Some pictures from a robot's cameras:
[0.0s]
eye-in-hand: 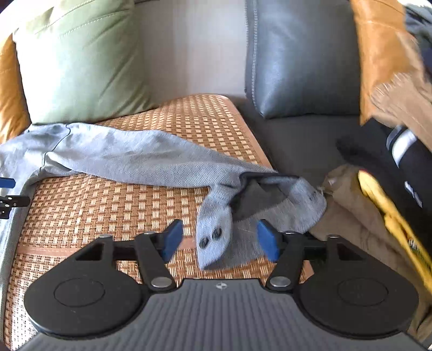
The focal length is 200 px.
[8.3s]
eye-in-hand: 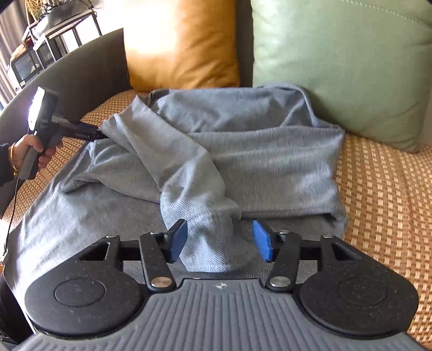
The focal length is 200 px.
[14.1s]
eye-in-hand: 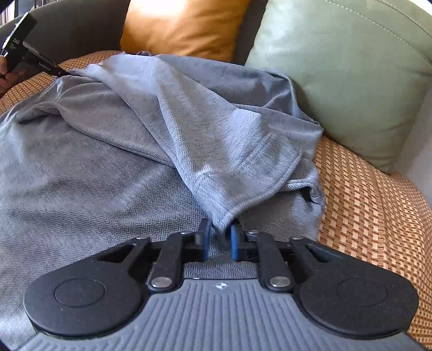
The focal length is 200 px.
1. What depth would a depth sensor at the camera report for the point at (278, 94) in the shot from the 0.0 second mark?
about 16.3 in
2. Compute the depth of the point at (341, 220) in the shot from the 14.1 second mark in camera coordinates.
about 8.0 in
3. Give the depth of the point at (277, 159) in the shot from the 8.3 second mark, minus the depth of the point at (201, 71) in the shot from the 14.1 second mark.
-2.5 in
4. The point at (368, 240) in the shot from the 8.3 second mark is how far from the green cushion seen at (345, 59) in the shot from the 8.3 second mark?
about 10.9 in
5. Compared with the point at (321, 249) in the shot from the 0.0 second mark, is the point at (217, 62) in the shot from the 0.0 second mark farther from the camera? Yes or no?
yes
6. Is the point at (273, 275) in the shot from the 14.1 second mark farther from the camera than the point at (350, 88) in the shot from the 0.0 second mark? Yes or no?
no
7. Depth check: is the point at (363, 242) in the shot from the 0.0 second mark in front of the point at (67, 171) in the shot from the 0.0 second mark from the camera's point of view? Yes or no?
yes
